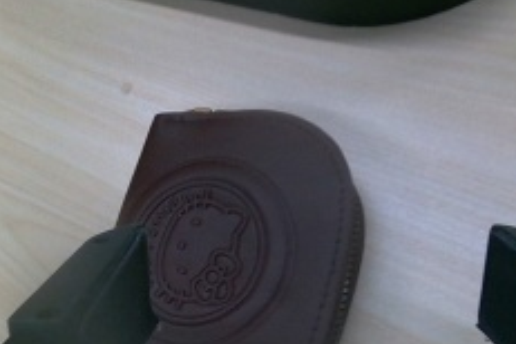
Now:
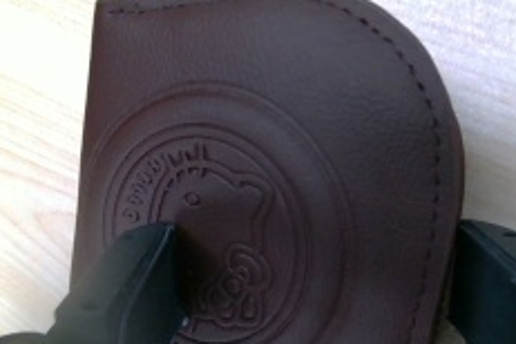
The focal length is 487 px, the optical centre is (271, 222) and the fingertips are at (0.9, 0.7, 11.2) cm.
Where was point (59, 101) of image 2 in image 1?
[107, 183]
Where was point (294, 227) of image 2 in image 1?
[258, 238]
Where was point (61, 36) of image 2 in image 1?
[120, 145]
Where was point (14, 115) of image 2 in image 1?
[69, 191]
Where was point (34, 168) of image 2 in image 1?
[72, 226]
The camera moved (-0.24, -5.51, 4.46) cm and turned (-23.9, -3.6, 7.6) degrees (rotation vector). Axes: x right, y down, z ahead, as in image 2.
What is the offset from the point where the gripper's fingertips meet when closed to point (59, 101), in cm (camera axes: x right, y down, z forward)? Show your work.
Same point in image 1: (107, 183)
Lens distortion: small
With the camera's turn undone = (107, 183) rotated by (23.9, 3.6, -7.6) degrees = (105, -14)
Shift in y = -14 - 101 = -115 px
Pixels from centre = -14 - 222 = -236 px
Depth = (focal length * move down - pixels from centre * move ahead) / shift = (487 * (-5.51) - (-236) * 4.46) / (-115) = (-2683.37 - (-1052.56)) / (-115) = -1630.81 / (-115) = 14.2 cm
Right of the camera = (x - centre x) * depth / focal length = (59 - 271) * 14.2 / 487 = -6.2 cm
Down from the camera = (y - centre y) * depth / focal length = (101 - 222) * 14.2 / 487 = -3.5 cm
From the fingertips = (right, down, depth) - fingertips = (-6.2, -3.5, 14.2) - (0.9, 0.7, 11.2) = (-7.1, -4.2, 3.0) cm
Between the fingers? no
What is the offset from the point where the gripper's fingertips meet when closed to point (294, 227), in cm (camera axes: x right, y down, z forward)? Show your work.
Same point in image 1: (258, 238)
Lens distortion: small
With the camera's turn undone = (258, 238) rotated by (23.9, 3.6, -7.6) degrees = (277, 25)
Shift in y = 25 - 227 = -202 px
Pixels from centre = 25 - 222 = -197 px
Depth = (focal length * move down - pixels from centre * move ahead) / shift = (487 * (-5.51) - (-197) * 4.46) / (-202) = (-2683.37 - (-878.62)) / (-202) = -1804.75 / (-202) = 8.9 cm
Right of the camera = (x - centre x) * depth / focal length = (294 - 271) * 8.9 / 487 = 0.4 cm
Down from the camera = (y - centre y) * depth / focal length = (227 - 222) * 8.9 / 487 = 0.1 cm
From the fingertips = (right, down, depth) - fingertips = (0.4, 0.1, 8.9) - (0.9, 0.7, 11.2) = (-0.5, -0.6, -2.3) cm
Between the fingers? maybe
